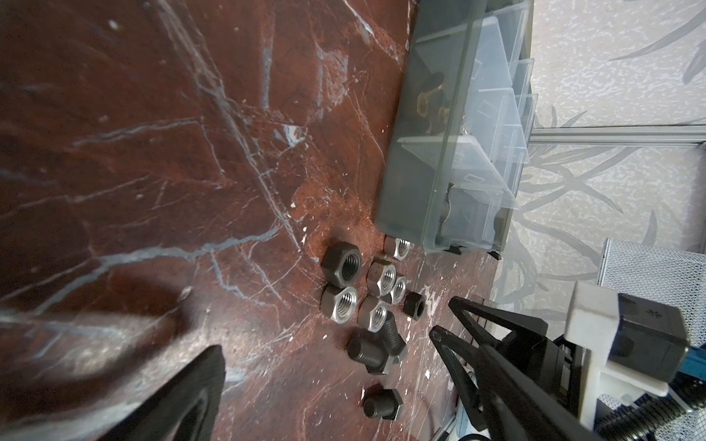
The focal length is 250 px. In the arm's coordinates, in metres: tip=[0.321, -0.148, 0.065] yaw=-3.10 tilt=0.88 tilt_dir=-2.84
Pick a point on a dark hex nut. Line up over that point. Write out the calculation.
Dark hex nut: pixel (342, 262)
Going straight down, the gripper lands at: (266, 304)
Gap right in the picture ≈ 0.042 m
Gap up in the picture ≈ 0.012 m
Picture right, in the arm's axes = (cos(yaw), sin(yaw)) = (cos(-3.10), sin(-3.10)) = (-0.999, -0.042)
Picture up, in the arm's axes = (-sin(yaw), cos(yaw)) = (0.042, -0.999)
Move = gap right × picture right + gap up × picture up = 0.042 × (-0.999, -0.042) + 0.012 × (0.042, -0.999) = (-0.041, -0.014) m
Goal = tip + move = (0.321, -0.148) + (-0.041, -0.014) = (0.280, -0.162) m
Length of the move = √((-0.041)² + (-0.014)²) = 0.043 m
Lined up already (within 0.02 m)? 0.043 ≥ 0.02, so no
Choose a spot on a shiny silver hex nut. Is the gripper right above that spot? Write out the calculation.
Shiny silver hex nut: pixel (373, 309)
Going straight down, the gripper lands at: (266, 304)
Gap right in the picture ≈ 0.080 m
Gap up in the picture ≈ -0.039 m
Picture right, in the arm's axes = (cos(yaw), sin(yaw)) = (cos(-3.10), sin(-3.10)) = (-0.999, -0.042)
Picture up, in the arm's axes = (-sin(yaw), cos(yaw)) = (0.042, -0.999)
Move = gap right × picture right + gap up × picture up = 0.080 × (-0.999, -0.042) + (-0.039) × (0.042, -0.999) = (-0.082, 0.036) m
Goal = tip + move = (0.321, -0.148) + (-0.082, 0.036) = (0.239, -0.112) m
Length of the move = √((-0.082)² + 0.036²) = 0.090 m
Lined up (within 0.02 m)? 0.090 ≥ 0.02, so no
